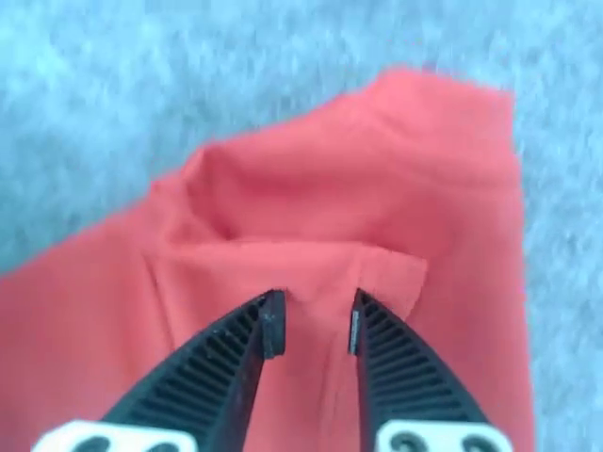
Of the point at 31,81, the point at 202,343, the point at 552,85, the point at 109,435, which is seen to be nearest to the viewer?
the point at 109,435

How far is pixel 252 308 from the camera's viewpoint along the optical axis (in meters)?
0.12

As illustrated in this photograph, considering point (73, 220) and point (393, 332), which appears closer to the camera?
point (393, 332)

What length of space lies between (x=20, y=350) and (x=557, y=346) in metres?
0.20

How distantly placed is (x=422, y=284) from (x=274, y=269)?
0.05 m

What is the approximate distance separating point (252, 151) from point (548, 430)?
175mm

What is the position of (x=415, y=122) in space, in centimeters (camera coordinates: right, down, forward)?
(3.3, -3.3, 13.4)

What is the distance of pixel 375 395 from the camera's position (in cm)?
8.7

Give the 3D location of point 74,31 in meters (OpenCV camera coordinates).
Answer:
(-0.072, -0.060, 0.130)

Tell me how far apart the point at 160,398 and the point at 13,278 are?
3.33 inches

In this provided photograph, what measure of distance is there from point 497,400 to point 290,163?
116mm

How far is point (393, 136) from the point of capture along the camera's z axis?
13.4cm

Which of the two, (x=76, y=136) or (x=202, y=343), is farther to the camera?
(x=76, y=136)

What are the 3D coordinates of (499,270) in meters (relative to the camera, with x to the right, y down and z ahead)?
(0.065, 0.015, 0.147)

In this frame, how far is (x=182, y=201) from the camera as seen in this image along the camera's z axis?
0.13 meters

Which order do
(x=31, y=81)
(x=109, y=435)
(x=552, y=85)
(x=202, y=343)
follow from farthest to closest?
(x=552, y=85) → (x=31, y=81) → (x=202, y=343) → (x=109, y=435)

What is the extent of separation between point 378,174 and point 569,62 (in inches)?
3.56

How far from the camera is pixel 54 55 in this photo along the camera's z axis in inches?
5.12

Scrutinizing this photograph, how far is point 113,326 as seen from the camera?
0.450 feet

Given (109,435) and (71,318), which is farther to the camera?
(71,318)

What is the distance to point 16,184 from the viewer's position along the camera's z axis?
13.4cm

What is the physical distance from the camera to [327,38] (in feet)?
0.47

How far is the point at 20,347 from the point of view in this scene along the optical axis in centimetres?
13.3
